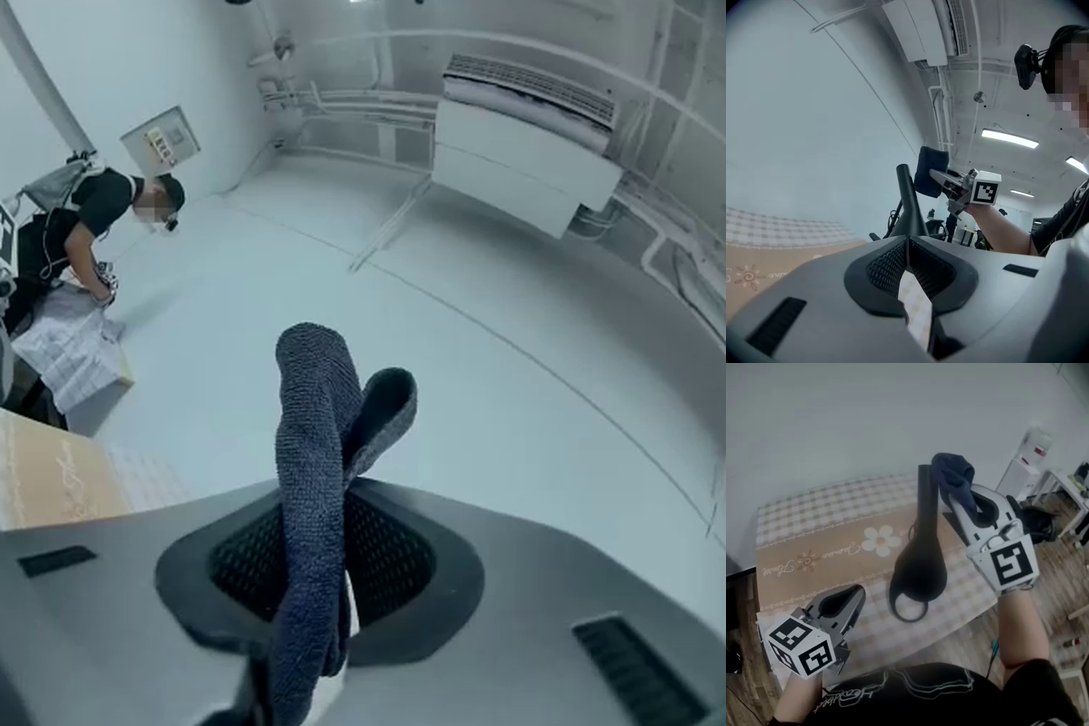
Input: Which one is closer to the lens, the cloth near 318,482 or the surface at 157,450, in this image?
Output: the cloth near 318,482
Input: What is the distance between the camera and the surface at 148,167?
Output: 1.37 meters
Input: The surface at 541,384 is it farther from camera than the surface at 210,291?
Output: nope
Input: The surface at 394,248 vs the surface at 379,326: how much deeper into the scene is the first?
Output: 0.27 meters
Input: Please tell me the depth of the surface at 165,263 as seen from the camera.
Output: 1.61 meters
